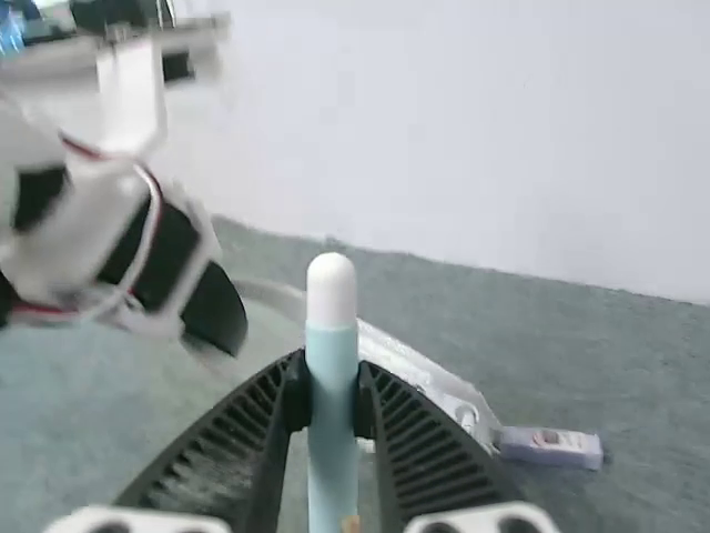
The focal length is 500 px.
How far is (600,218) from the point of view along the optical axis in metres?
0.44

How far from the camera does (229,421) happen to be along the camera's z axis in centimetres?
9.6

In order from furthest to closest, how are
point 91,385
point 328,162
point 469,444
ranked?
point 328,162 → point 91,385 → point 469,444

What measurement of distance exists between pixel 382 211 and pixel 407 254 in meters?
0.06

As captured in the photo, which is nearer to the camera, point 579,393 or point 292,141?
point 579,393

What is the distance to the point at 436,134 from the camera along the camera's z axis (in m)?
0.49

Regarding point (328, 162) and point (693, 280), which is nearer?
point (693, 280)

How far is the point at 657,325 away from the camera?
1.300ft

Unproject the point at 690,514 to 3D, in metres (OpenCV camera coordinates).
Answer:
(0.175, 0.133, 0.267)

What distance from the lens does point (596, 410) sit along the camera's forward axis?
33.5 centimetres

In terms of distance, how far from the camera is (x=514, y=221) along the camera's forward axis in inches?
19.25

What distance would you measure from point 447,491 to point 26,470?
0.41m

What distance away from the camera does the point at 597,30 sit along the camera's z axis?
36.7cm

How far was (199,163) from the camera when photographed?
2.419 ft

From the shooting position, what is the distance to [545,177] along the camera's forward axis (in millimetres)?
448

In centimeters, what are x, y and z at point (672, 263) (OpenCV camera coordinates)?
(26.0, -0.3, 42.5)

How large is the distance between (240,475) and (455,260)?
471 mm

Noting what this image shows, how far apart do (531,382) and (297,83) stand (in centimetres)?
40.3

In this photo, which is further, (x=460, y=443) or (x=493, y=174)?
(x=493, y=174)

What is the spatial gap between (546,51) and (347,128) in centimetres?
22.6

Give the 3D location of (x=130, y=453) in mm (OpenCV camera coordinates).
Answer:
(-173, 137, 369)

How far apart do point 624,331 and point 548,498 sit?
0.17 metres

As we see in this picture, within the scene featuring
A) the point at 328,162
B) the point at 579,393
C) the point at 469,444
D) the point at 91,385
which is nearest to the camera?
the point at 469,444
